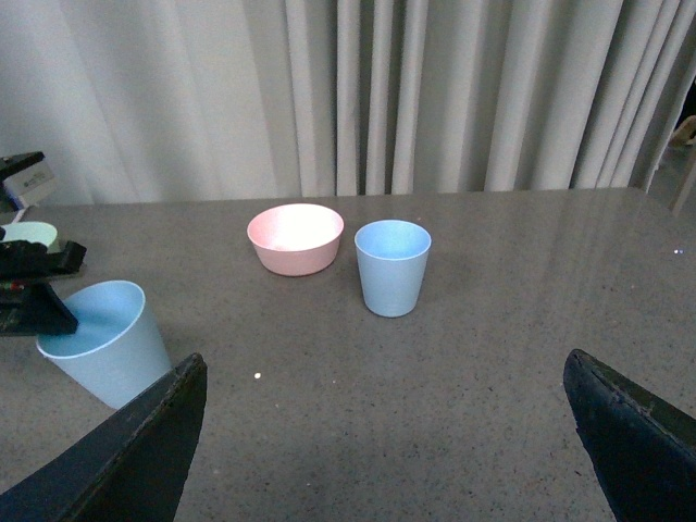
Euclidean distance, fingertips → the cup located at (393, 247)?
roughly 37.4 cm

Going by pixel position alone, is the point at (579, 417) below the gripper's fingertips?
yes

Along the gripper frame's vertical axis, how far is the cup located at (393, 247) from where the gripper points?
down: 14.8 cm

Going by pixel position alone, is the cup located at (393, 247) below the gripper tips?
no

